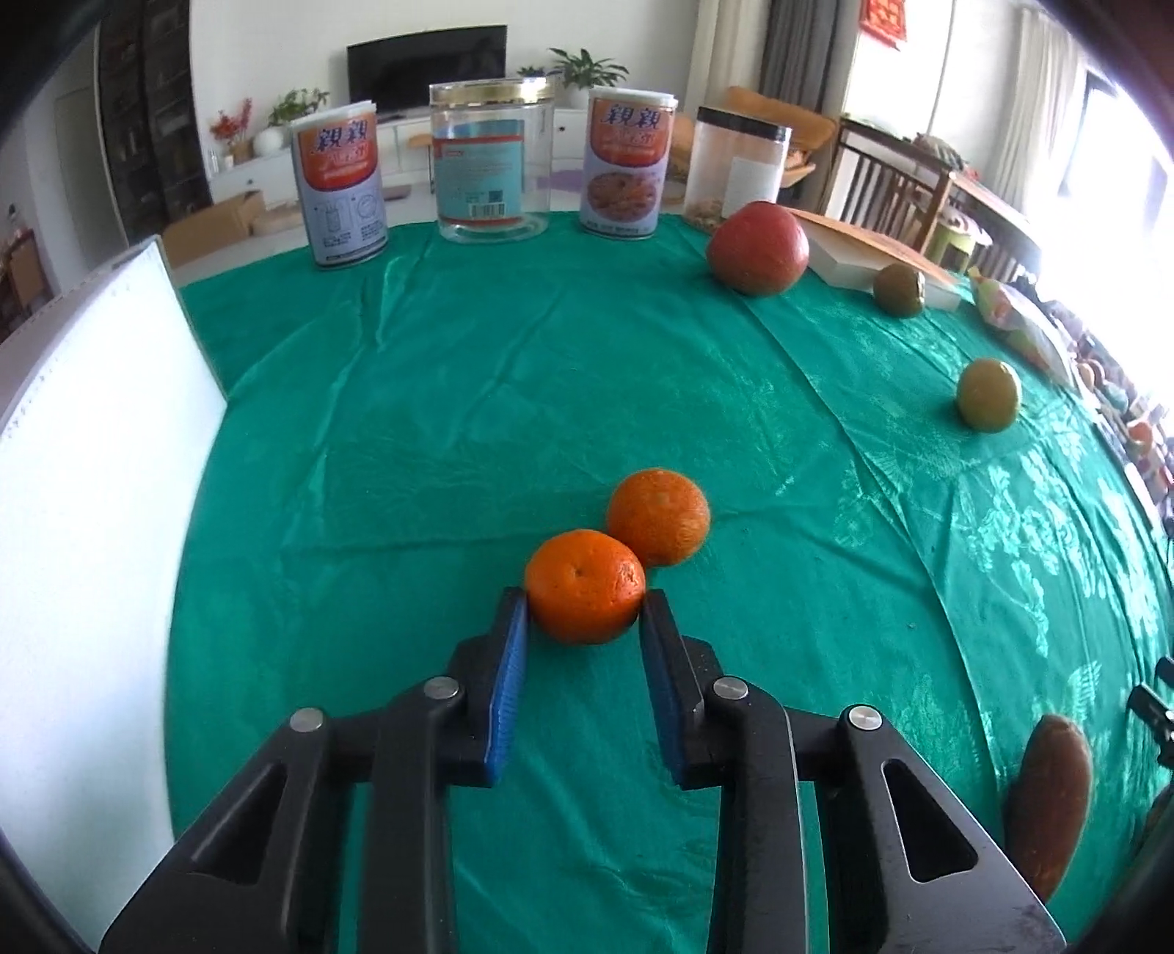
If a cord tied at the lens exactly reached the red apple, would it be too short for the small orange fruit near (585, 581)?
(A) yes (B) no
-> B
If you cropped rows off the top of the photo one at a time, which of the small orange fruit near (585, 581) or the red apple would disappear first?
(A) the small orange fruit (B) the red apple
-> B
Of the statements the red apple is nearer or the small orange fruit near (585, 581) is nearer, regarding closeness to the lens, which one is an error?
(A) the red apple is nearer (B) the small orange fruit is nearer
-> A
